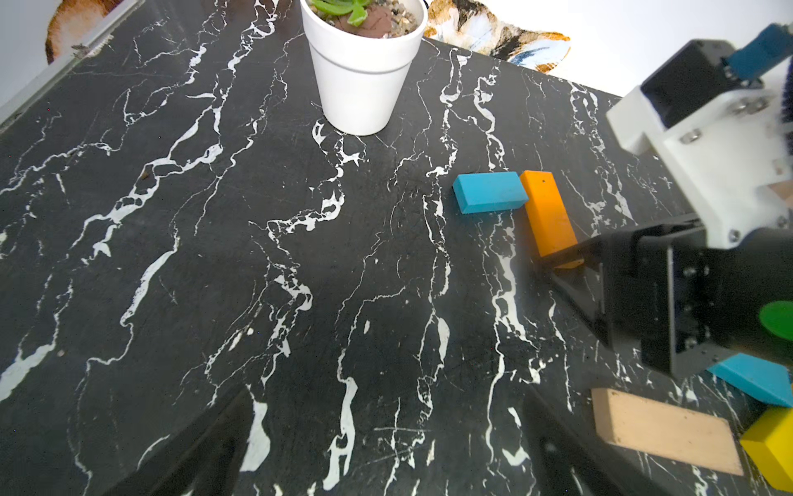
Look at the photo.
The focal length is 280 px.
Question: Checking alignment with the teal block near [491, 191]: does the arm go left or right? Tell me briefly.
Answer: Right, judging by the image.

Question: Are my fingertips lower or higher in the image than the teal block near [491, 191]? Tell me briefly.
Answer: The fingertips are lower in the image.

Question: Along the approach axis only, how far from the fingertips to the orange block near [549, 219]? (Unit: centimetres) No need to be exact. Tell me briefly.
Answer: Still 16 cm.

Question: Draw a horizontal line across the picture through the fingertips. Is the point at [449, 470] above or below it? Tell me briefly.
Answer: The point at [449, 470] appears below the fingertips in the picture.

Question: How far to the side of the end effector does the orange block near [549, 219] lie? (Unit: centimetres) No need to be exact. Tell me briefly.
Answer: 14 cm to the right.

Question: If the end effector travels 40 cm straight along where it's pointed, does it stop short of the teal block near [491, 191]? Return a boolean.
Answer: False

